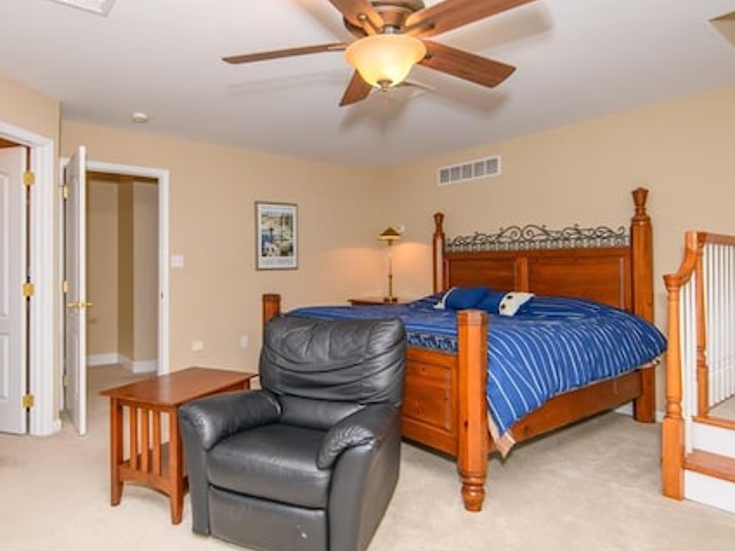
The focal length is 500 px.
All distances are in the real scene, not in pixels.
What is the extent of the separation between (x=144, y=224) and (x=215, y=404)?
175 inches

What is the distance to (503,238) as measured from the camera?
5159 mm

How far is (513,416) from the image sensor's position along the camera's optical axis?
267 cm

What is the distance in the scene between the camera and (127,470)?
2.48m

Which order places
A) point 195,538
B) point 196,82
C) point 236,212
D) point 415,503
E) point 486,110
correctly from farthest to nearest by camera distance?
point 236,212 > point 486,110 > point 196,82 > point 415,503 > point 195,538

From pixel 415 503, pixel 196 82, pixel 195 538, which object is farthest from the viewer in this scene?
pixel 196 82

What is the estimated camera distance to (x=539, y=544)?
90.0 inches

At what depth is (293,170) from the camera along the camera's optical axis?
576 centimetres

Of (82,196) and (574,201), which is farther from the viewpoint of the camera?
(574,201)

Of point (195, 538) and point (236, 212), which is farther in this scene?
point (236, 212)

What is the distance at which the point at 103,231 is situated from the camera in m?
6.50

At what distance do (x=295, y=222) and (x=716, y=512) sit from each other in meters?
4.43

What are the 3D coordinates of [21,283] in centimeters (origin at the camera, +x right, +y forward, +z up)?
(-251, 347, -6)

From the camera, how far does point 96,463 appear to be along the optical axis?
303 cm

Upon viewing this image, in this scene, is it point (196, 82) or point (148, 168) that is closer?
point (196, 82)

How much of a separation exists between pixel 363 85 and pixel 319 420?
1656 millimetres

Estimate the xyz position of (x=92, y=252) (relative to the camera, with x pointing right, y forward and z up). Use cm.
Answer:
(-362, 635, 31)

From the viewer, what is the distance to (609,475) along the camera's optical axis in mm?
3064

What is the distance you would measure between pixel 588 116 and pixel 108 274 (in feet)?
19.4

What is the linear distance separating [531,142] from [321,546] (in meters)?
4.16

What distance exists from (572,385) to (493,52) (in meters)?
2.03

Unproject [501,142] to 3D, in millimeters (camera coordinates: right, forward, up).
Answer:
(1327, 5181, 1333)

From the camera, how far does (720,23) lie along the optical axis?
290 centimetres
